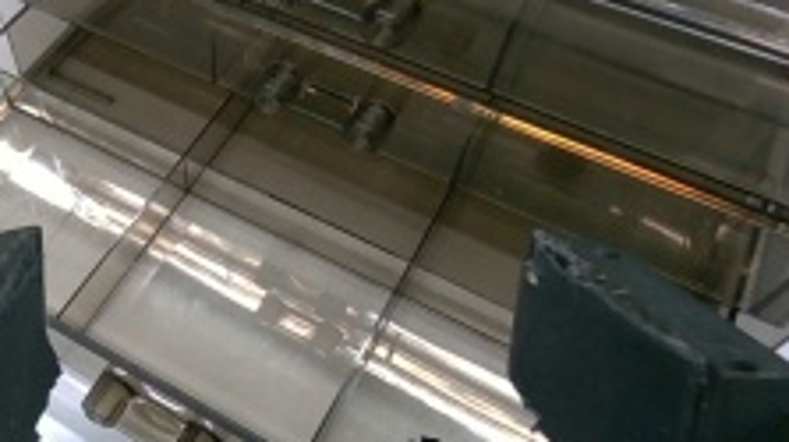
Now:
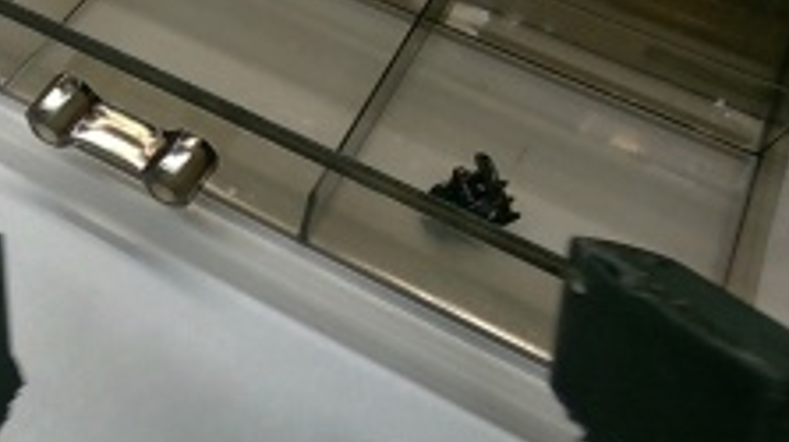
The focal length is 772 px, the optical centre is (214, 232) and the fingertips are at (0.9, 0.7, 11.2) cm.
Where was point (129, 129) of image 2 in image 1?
[158, 418]
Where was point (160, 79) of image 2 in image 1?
[180, 400]
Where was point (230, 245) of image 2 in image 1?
out of view
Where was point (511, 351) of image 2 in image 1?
out of view
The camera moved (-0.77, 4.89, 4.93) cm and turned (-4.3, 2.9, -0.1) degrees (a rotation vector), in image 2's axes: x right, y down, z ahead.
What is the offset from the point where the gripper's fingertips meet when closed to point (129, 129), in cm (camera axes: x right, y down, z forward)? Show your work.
Match in image 1: (158, 418)
Lens distortion: small
With the camera's turn undone = (158, 418) rotated by (4.3, -2.9, 0.1) degrees = (119, 358)
Shift in y = 358 − 129 = 229 px
Pixels from centre = 358 − 232 = 126 px
Depth = (focal length × move down − pixels from centre × move ahead) ÷ shift = (772 × 4.89 − 126 × 4.93) ÷ 229 = (3775.08 − 621.18) ÷ 229 = 3153.9 ÷ 229 = 13.8 cm
Right of the camera = (x − centre x) × depth ÷ focal length = (129 − 214) × 13.8 ÷ 772 = -1.5 cm
Down from the camera = (y − centre y) × depth ÷ focal length = (129 − 232) × 13.8 ÷ 772 = -1.8 cm
Offset = (right, down, depth) − fingertips = (-1.5, -1.8, 13.8) − (0.9, 0.7, 11.2) = (-2.4, -2.5, 2.6) cm
Between the fingers? no
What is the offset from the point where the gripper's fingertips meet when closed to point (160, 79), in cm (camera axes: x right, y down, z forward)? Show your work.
Match in image 1: (180, 400)
Lens distortion: small
With the camera's turn undone = (180, 400) rotated by (4.3, -2.9, 0.1) degrees = (141, 341)
Shift in y = 341 − 79 = 262 px
Pixels from centre = 341 − 232 = 109 px
Depth = (focal length × move down − pixels from centre × move ahead) ÷ shift = (772 × 4.89 − 109 × 4.93) ÷ 262 = (3775.08 − 537.37) ÷ 262 = 3237.71 ÷ 262 = 12.4 cm
Right of the camera = (x − centre x) × depth ÷ focal length = (160 − 214) × 12.4 ÷ 772 = -0.9 cm
Down from the camera = (y − centre y) × depth ÷ focal length = (79 − 232) × 12.4 ÷ 772 = -2.5 cm
Offset = (right, down, depth) − fingertips = (-0.9, -2.5, 12.4) − (0.9, 0.7, 11.2) = (-1.8, -3.2, 1.2) cm
Between the fingers? no
